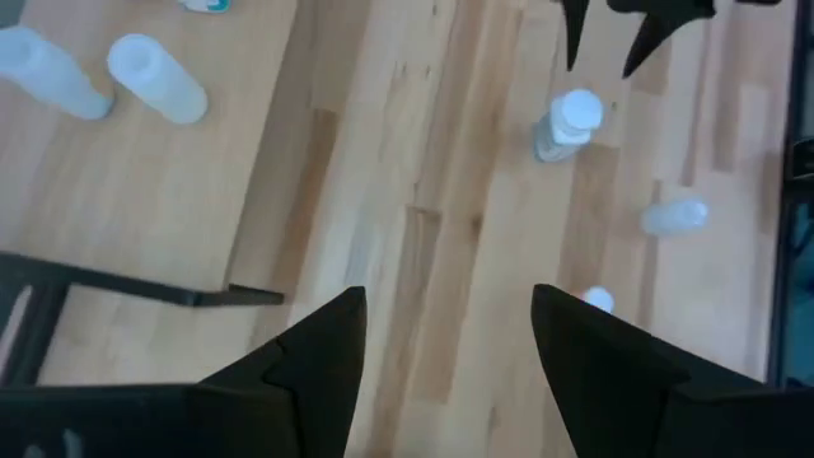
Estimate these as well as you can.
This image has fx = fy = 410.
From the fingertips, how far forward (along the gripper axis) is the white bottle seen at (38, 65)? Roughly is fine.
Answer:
16cm
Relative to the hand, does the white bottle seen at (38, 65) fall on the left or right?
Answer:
Left
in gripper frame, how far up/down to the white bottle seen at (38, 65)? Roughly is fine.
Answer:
7cm up
